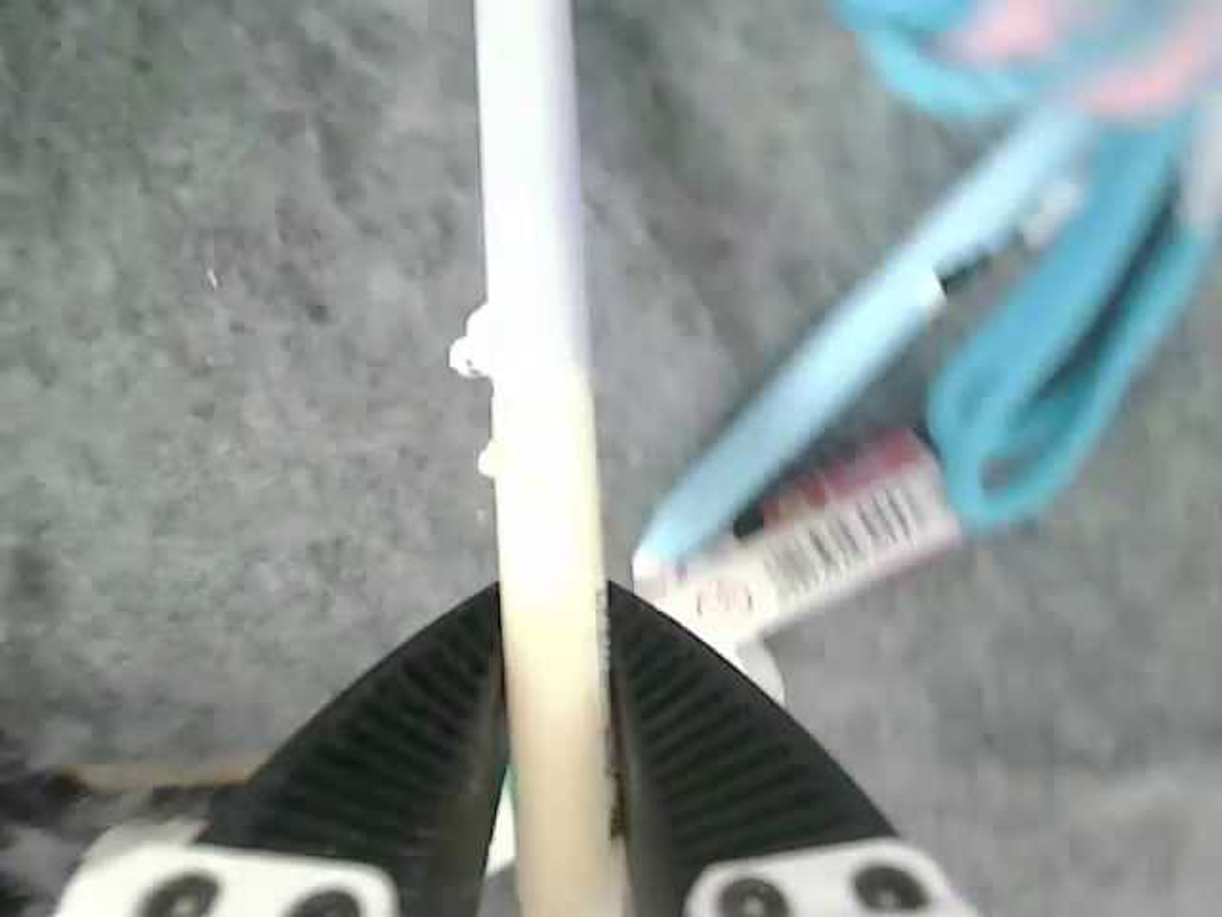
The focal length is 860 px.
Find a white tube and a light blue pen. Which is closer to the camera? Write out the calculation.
White tube: at (548, 530), depth ≈ 11.2 cm
Light blue pen: at (837, 362), depth ≈ 14.2 cm
Comparison: 11.2 < 14.2
Answer: white tube
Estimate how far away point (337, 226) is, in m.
0.137
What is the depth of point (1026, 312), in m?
0.139
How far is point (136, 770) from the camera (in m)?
0.194
